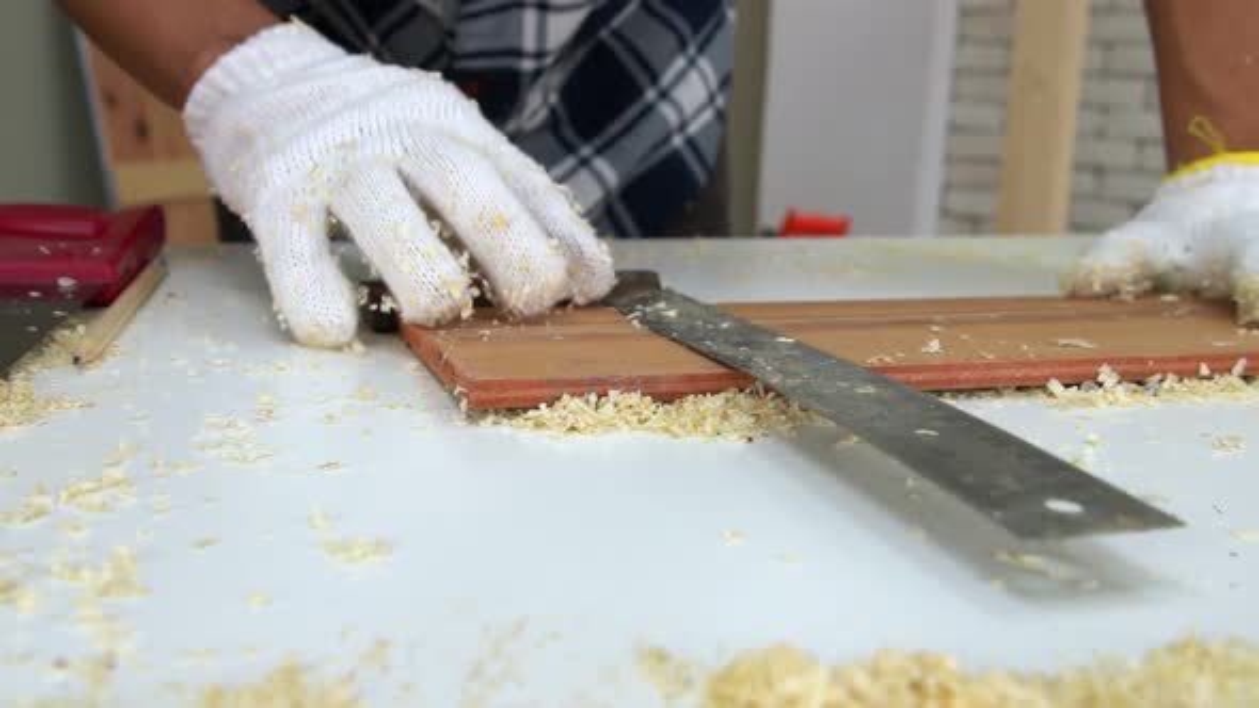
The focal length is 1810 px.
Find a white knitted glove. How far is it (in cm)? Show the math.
Pixel: (380, 186)
Endpoints: (193, 92), (602, 293)
Size in the image = √((602 - 193)² + (293 - 92)²) = 456 px
Actual size ≈ 18.0 cm
Distance from the camera = focal length × actual size / size in the image = 1810 × 18.0 / 456 = 71.4 cm
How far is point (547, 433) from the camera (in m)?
0.595
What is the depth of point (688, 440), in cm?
59.2
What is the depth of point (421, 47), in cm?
94.6
